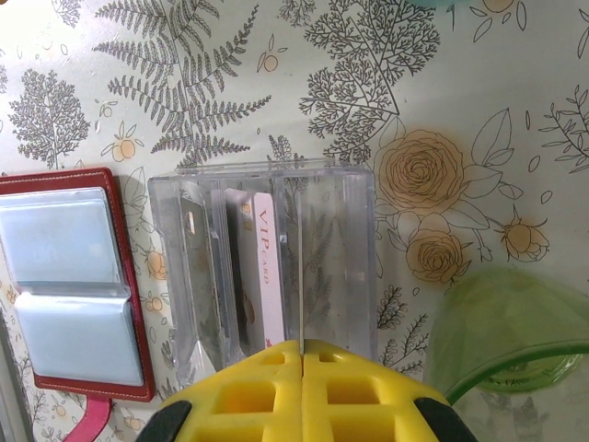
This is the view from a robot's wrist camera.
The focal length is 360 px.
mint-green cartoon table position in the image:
Not in view
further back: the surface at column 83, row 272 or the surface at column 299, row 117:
surface at column 83, row 272
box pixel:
column 331, row 221
